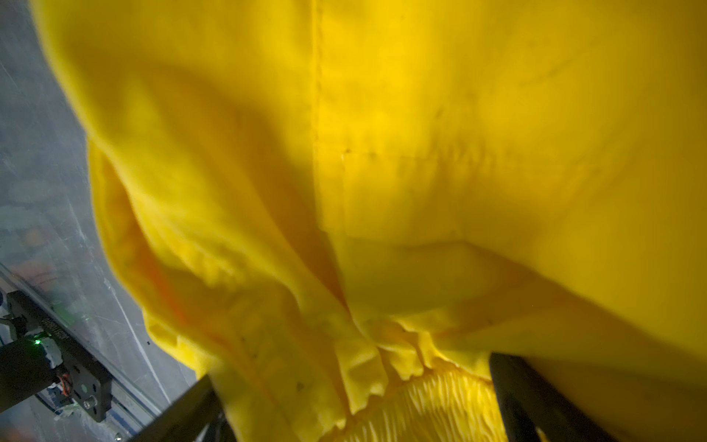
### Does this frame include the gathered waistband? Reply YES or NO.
YES.

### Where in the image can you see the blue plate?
Blue plate not visible.

